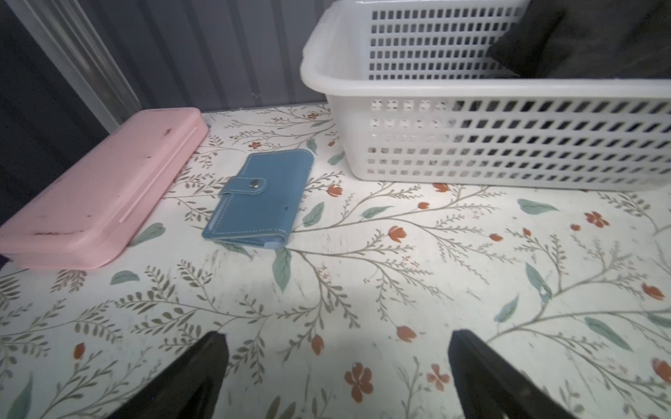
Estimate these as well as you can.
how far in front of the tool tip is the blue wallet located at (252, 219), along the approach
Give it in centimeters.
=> 10.6 cm
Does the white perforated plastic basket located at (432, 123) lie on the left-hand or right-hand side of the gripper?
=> right
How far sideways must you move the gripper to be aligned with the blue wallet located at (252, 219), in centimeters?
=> left 6.7 cm
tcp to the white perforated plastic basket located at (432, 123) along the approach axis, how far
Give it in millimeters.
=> 118 mm
